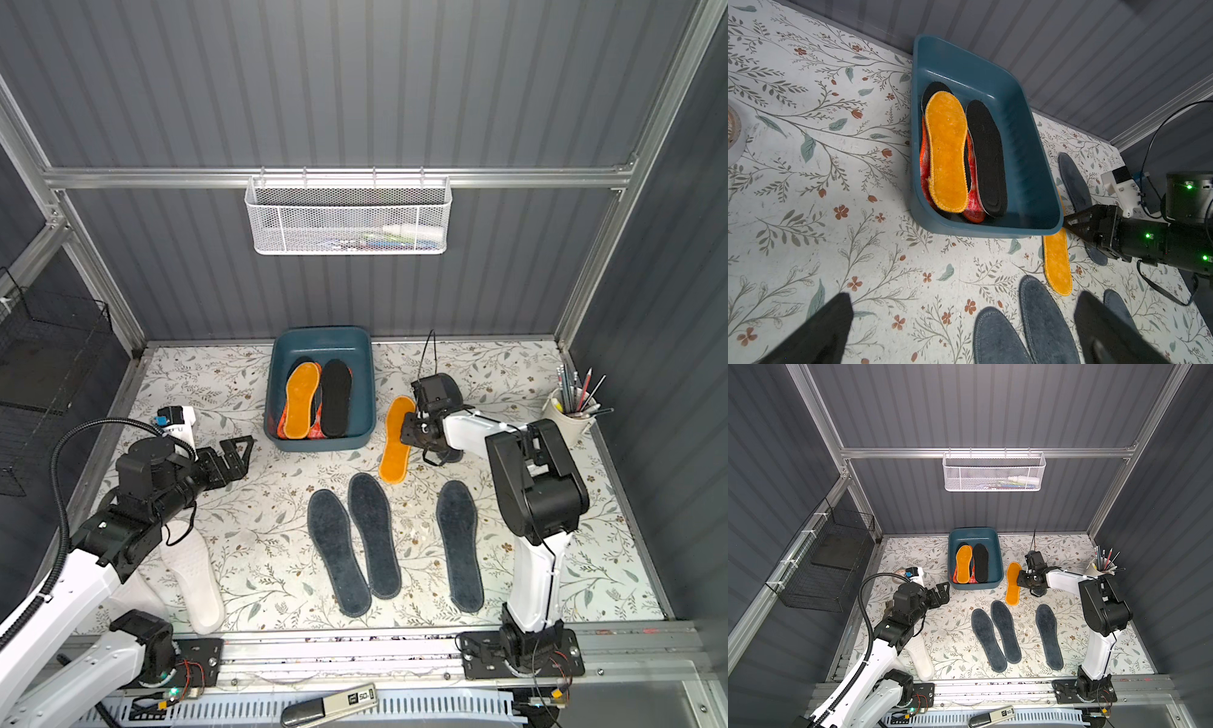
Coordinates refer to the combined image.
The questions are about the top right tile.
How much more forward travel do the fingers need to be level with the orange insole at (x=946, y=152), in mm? 261
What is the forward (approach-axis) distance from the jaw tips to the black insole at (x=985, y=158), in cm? 30
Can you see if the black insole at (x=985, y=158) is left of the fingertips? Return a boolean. false
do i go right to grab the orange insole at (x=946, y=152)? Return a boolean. false
